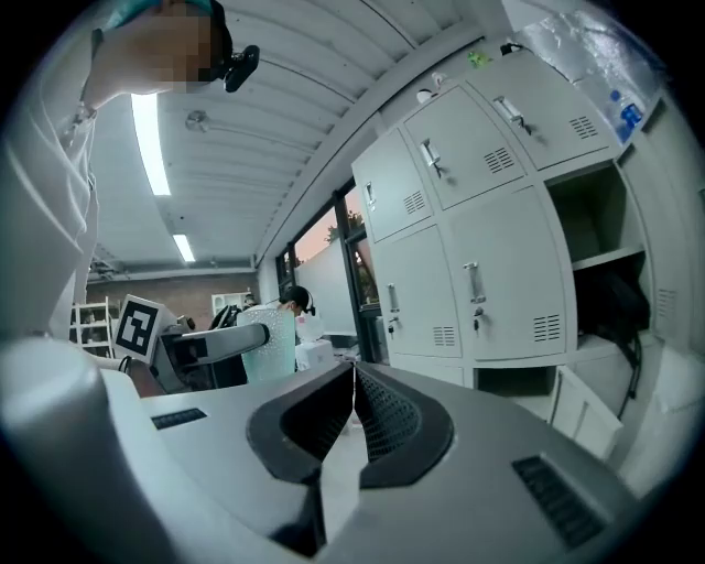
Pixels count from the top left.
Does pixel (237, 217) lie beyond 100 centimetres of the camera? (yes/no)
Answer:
yes
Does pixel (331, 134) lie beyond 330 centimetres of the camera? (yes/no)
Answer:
no
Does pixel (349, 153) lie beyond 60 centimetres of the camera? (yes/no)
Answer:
yes
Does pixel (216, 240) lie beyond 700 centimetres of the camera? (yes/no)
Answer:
no
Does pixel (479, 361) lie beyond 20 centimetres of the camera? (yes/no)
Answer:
yes
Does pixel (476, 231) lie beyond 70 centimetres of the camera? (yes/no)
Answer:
no
